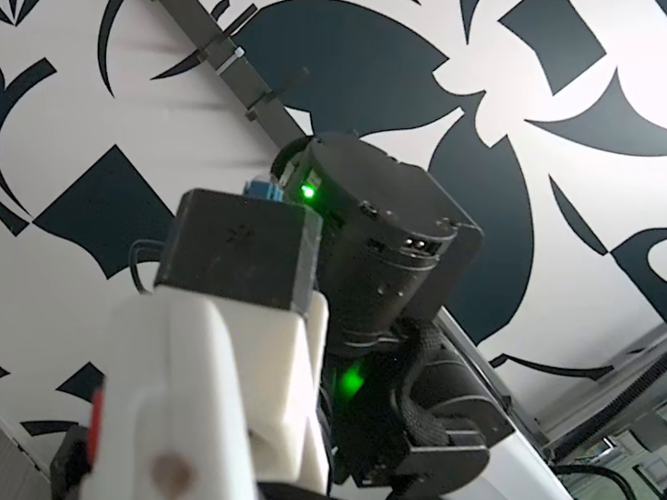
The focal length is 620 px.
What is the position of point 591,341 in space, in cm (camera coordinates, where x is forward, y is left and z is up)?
(79.9, -26.3, -8.7)

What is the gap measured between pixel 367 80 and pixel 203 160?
0.190 m

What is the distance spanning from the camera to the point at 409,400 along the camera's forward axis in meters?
0.273

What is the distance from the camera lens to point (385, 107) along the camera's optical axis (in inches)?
27.00

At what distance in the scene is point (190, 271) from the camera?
11.6cm

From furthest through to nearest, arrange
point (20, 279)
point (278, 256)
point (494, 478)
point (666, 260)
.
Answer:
point (666, 260) > point (20, 279) > point (494, 478) > point (278, 256)

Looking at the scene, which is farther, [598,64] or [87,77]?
[598,64]

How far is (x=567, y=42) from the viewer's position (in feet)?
2.280

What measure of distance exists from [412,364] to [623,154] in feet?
1.810

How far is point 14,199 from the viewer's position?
0.646 metres

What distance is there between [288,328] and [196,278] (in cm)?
1.9

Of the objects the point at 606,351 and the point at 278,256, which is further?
the point at 606,351

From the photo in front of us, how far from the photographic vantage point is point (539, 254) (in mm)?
760

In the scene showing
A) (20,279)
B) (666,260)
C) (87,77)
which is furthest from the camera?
(666,260)

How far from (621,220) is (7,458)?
0.697 metres

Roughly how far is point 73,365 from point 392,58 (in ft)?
1.613

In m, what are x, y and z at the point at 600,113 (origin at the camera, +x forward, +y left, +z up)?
(0.723, -0.257, 0.135)

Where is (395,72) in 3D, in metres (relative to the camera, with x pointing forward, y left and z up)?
(0.677, -0.058, 0.175)

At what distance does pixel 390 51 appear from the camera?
0.669 m

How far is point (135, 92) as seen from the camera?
24.97 inches

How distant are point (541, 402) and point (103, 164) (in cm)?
55.3

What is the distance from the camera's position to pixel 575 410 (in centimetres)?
81.2
